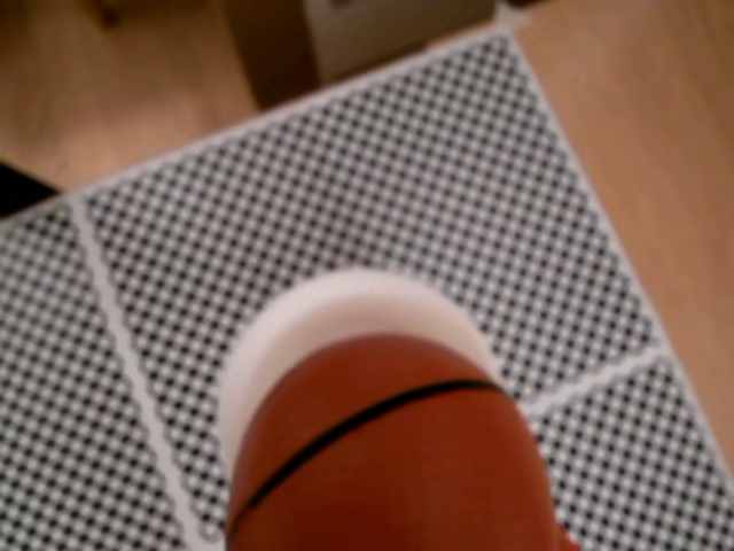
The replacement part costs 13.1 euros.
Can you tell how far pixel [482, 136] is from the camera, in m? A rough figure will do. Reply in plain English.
About 0.24 metres.

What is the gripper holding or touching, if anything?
It isn't clear, because no gripper fingers can be made out around the rounded object close to the camera.

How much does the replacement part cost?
13.1 euros

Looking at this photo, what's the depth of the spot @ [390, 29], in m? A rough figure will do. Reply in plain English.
Its depth is about 0.36 metres.

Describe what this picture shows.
A blurry view from above shows a rounded reddish-brown object in front of a white curved object, over a black and white checked surface with wood around it.

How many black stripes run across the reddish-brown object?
There is one black stripe across it.

